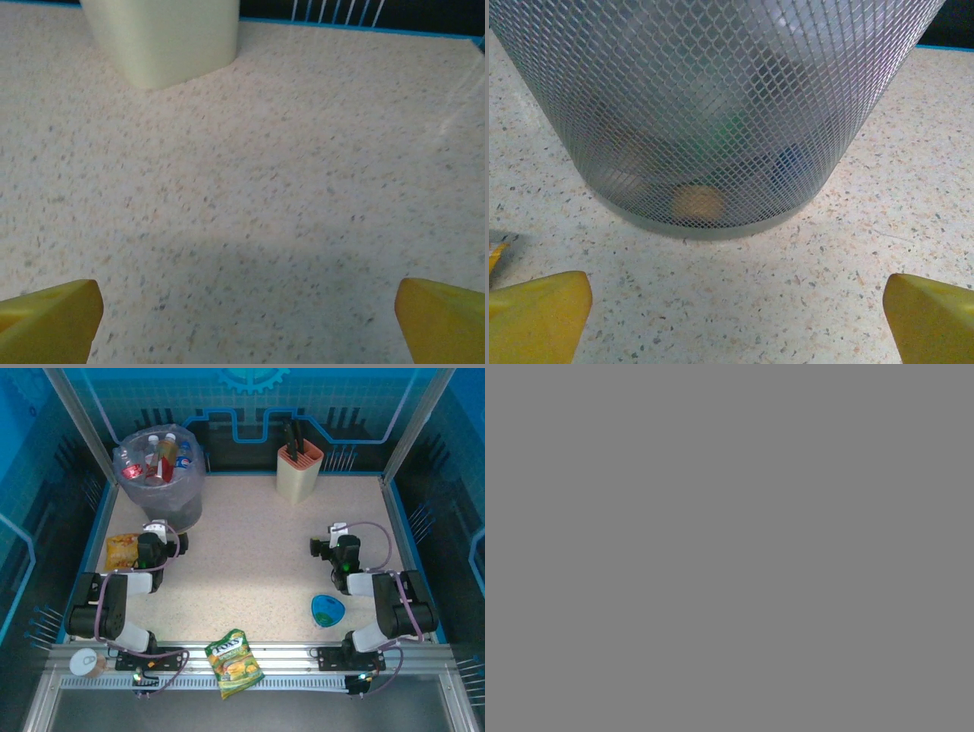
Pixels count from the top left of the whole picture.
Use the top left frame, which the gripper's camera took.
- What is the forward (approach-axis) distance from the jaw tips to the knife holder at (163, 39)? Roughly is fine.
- 20 centimetres
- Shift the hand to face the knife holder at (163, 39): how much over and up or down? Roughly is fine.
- 7 centimetres left, 7 centimetres up
